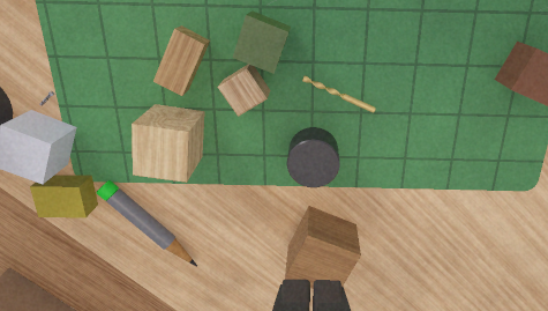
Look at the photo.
| point-to-point distance the cube at (261, 42)–the cylinder at (313, 157) | 0.111 metres |
| further back: the point at (155, 223) or the block at (167, 142) | the point at (155, 223) |
| the cube at (261, 42) camera distance | 0.347 metres |
| line length the block at (167, 142) to the point at (155, 223) | 0.126 metres |
| range to the cylinder at (313, 157) | 0.385 metres |
| the point at (0, 47) to the point at (400, 160) dist | 0.384 metres |
| more remote of the point at (68, 304) and the point at (523, 35) | the point at (68, 304) |
| the point at (280, 46) camera range | 0.347 metres |
